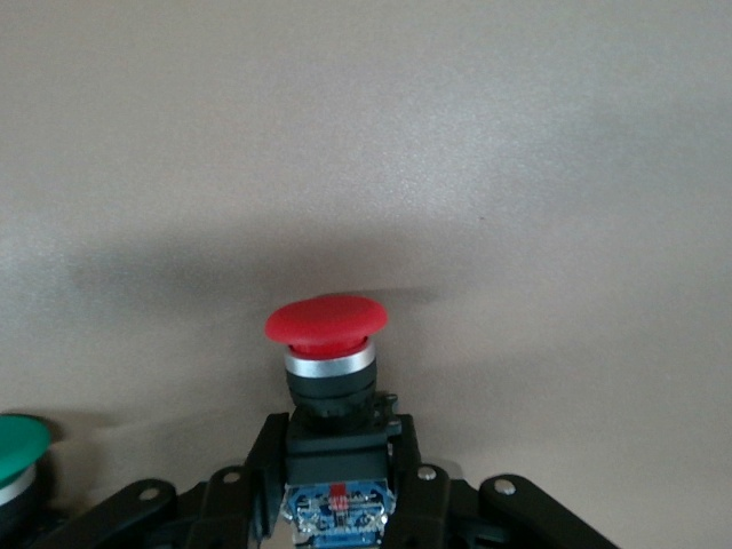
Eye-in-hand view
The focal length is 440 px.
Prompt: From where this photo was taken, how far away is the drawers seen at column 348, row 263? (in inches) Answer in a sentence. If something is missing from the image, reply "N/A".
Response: N/A

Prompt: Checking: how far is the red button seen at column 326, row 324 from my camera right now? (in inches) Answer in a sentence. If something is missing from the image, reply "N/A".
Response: That's 5.4 inches.

